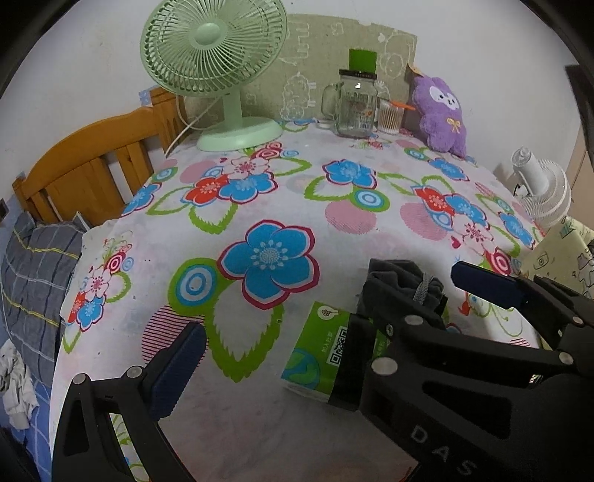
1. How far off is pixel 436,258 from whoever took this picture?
About 19.4cm
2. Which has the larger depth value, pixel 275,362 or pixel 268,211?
Pixel 268,211
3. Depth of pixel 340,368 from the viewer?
About 11.0cm
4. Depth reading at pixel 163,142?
About 44.0cm
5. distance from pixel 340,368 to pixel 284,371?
About 3.0cm
